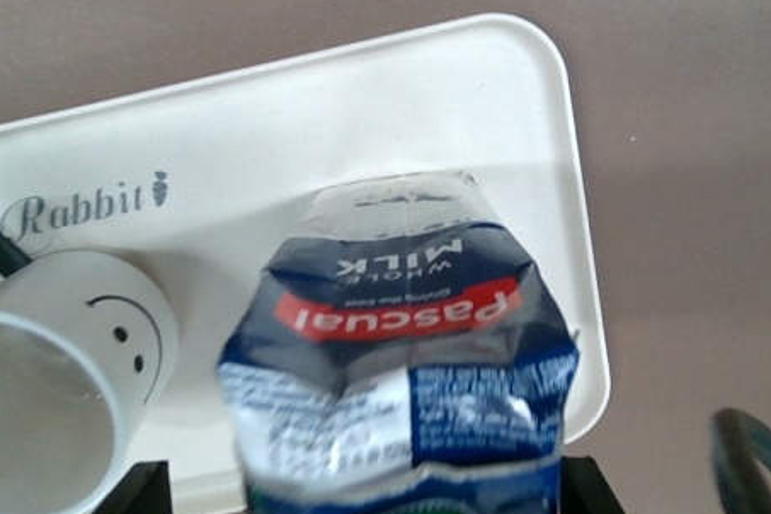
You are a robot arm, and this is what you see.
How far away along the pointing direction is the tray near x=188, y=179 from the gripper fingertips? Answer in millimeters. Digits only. 153
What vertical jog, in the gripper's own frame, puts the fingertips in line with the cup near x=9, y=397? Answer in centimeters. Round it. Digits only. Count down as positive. 3
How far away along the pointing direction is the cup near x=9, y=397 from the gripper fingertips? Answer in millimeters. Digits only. 136
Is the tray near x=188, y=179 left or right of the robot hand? left
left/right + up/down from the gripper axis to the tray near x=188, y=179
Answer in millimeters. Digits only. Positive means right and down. (-91, -66)
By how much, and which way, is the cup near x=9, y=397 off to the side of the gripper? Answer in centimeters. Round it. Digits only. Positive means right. -17
